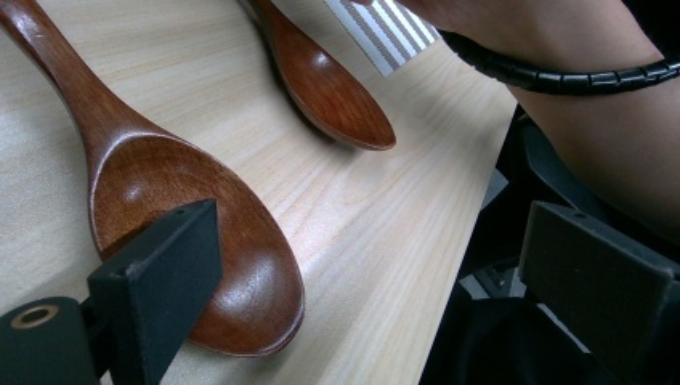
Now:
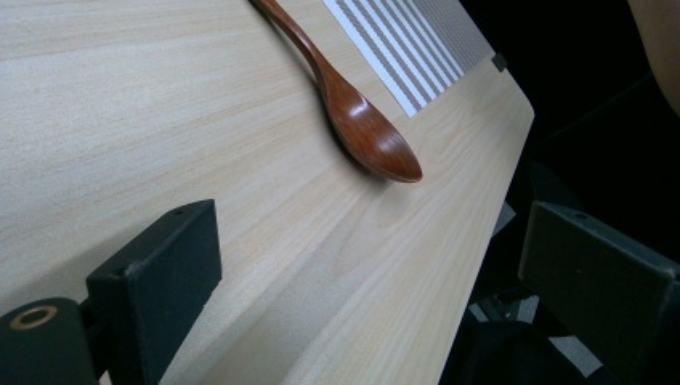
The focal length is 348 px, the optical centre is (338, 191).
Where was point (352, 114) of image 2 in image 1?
[310, 73]
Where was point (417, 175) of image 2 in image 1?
[390, 141]
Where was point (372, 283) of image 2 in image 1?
[337, 271]
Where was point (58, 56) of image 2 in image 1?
out of view
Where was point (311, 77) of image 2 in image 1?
[258, 28]
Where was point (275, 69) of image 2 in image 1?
[209, 18]
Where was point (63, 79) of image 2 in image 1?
out of view
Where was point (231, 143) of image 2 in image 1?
[145, 108]
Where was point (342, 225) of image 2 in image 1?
[298, 204]
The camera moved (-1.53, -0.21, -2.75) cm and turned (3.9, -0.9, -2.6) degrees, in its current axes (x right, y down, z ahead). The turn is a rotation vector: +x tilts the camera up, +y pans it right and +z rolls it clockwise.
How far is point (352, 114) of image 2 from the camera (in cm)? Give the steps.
Same point in image 1: (310, 73)
Lens distortion: small
Corrected for the turn = (310, 73) rotated by (-3.9, 0.9, 2.6) degrees = (321, 98)
Parallax in x = 321 - 352 = -31 px
Pixels from centre = 321 - 338 = -17 px
Depth = (focal length * move right - pixels from centre * move ahead) / parallax = (348 * (-1.53) - (-17) * (-2.75)) / (-31) = (-532.44 - 46.75) / (-31) = -579.19 / (-31) = 18.7 cm
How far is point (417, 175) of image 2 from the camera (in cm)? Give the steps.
Same point in image 1: (390, 141)
Lens distortion: small
Corrected for the turn = (390, 141) rotated by (-3.9, 0.9, 2.6) degrees = (397, 167)
Parallax in x = 397 - 417 = -20 px
Pixels from centre = 397 - 338 = 59 px
Depth = (focal length * move right - pixels from centre * move ahead) / parallax = (348 * (-1.53) - 59 * (-2.75)) / (-20) = (-532.44 - (-162.25)) / (-20) = -370.19 / (-20) = 18.5 cm
